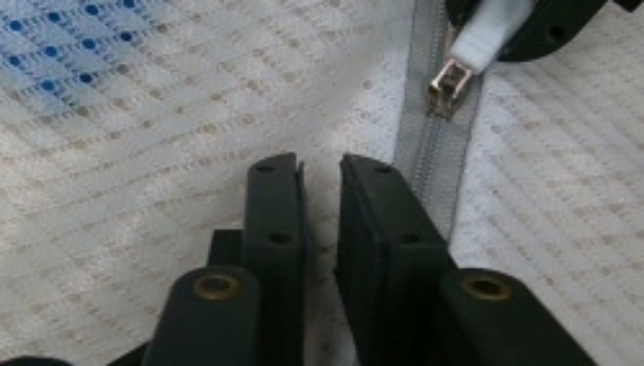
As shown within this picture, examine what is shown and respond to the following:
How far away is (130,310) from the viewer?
0.11 meters

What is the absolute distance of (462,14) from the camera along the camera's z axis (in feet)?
0.39

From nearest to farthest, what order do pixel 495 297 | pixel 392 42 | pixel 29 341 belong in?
pixel 495 297
pixel 29 341
pixel 392 42

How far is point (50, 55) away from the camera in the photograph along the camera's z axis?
11.0 centimetres

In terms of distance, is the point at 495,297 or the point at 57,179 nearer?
the point at 495,297

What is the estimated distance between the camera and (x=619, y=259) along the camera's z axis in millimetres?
122

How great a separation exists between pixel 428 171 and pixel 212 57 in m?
0.05

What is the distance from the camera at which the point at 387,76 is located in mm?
124

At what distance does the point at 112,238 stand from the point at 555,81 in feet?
0.33

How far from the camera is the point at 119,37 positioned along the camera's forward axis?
0.376 ft

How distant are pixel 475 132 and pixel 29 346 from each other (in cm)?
10.1

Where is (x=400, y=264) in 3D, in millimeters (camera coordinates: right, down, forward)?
(10, 10, 71)

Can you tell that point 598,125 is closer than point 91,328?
No

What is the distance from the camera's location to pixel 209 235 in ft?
0.36

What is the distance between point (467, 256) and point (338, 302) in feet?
0.10

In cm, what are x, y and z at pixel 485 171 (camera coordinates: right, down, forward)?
(3.4, -0.2, 12.2)

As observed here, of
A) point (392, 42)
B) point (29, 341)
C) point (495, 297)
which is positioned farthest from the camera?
point (392, 42)

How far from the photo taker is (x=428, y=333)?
71mm

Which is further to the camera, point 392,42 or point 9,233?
point 392,42

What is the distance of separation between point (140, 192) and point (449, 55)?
0.07 metres

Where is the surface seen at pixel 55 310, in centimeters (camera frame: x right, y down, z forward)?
(-5.2, 2.5, 10.4)

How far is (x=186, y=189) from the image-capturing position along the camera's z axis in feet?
0.37

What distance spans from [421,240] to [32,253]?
7.7cm
